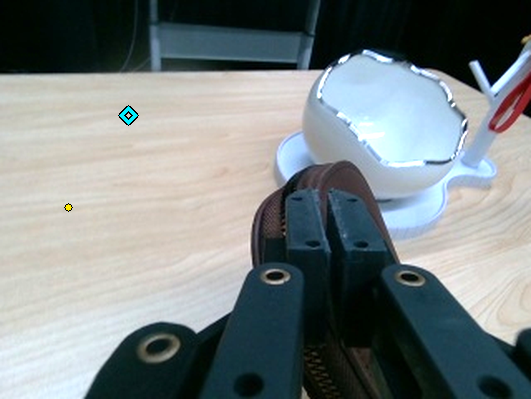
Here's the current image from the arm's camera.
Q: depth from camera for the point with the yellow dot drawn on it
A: About 28 cm
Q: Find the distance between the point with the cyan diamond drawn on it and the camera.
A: About 40 cm
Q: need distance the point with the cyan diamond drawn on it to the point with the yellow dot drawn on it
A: About 15 cm
